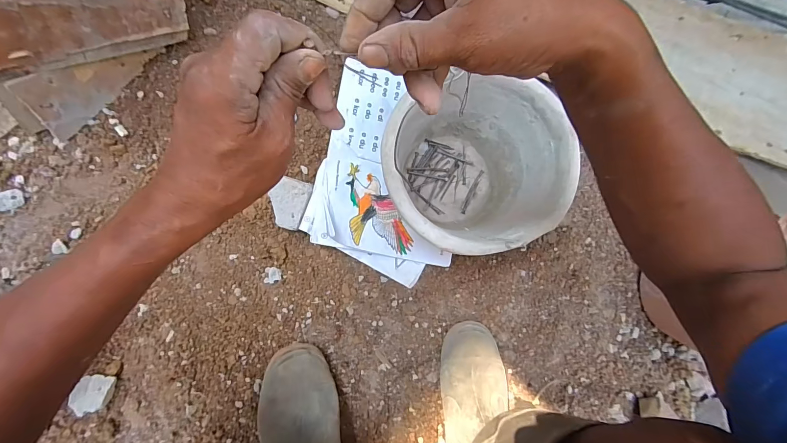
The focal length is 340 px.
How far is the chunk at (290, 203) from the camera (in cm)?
53.0
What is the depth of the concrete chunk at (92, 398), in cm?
47.4
